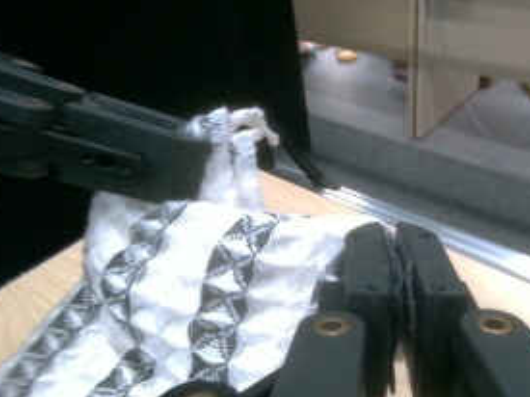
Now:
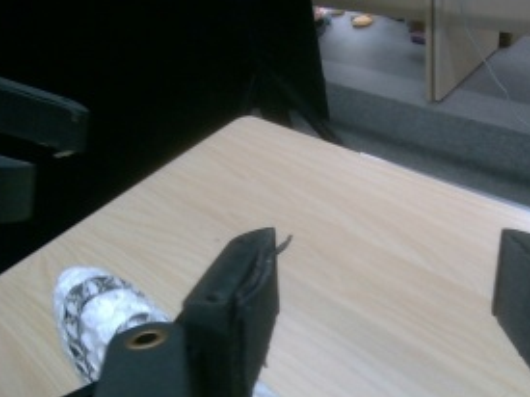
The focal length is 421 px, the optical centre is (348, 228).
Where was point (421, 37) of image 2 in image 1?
[404, 74]
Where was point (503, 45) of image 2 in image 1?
[483, 86]
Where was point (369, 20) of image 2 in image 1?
[353, 55]
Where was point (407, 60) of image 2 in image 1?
[390, 96]
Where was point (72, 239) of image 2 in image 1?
[24, 287]
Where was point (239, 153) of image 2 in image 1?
hidden
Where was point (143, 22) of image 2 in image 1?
[124, 50]
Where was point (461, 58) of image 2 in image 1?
[442, 98]
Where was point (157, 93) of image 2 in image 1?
hidden
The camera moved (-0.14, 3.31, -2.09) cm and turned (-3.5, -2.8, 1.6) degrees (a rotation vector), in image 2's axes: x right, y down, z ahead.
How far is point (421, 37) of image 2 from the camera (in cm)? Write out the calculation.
In image 1: (404, 74)
Lens distortion: small
Without the rotation = (404, 74) rotated by (3.5, 2.8, -1.6) degrees = (422, 41)
Parallax in y = 41 − 37 = 4 px, too small to triangulate
Depth by eye ≈ 204.3 cm
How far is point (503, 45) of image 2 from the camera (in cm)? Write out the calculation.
In image 1: (483, 86)
Lens distortion: small
Without the rotation = (483, 86) rotated by (3.5, 2.8, -1.6) degrees = (505, 50)
Parallax in y = 50 − 45 = 5 px, too small to triangulate
Depth by eye ≈ 191.5 cm
